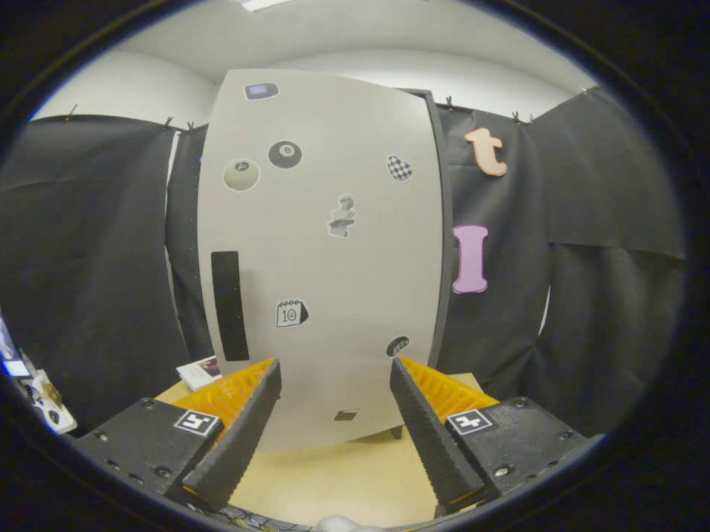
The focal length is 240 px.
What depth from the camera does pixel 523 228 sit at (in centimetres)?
88.3

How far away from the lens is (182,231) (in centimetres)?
92.8

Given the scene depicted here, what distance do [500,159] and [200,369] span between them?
5.217 feet

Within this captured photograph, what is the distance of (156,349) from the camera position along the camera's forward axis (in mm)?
812

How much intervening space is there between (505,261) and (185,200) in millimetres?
1563

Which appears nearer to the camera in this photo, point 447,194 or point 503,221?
point 447,194

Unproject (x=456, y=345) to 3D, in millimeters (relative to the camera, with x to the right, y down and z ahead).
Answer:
(487, 421, 988)

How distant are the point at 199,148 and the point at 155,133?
0.358m

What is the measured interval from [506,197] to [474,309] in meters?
0.598

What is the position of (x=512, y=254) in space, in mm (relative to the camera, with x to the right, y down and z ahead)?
(723, -61, 907)

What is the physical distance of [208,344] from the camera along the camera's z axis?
0.963 m

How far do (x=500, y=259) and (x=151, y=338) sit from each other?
1714mm

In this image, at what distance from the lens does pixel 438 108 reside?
2.834ft

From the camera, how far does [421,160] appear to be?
0.347 meters

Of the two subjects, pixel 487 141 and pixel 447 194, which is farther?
pixel 487 141

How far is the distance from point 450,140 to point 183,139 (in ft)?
4.741

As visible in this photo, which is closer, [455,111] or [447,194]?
[447,194]

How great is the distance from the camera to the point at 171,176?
91.5 centimetres

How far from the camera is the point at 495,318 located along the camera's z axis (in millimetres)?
950

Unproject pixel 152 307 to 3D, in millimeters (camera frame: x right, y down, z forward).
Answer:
(-978, 232, 831)

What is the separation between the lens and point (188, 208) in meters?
0.930
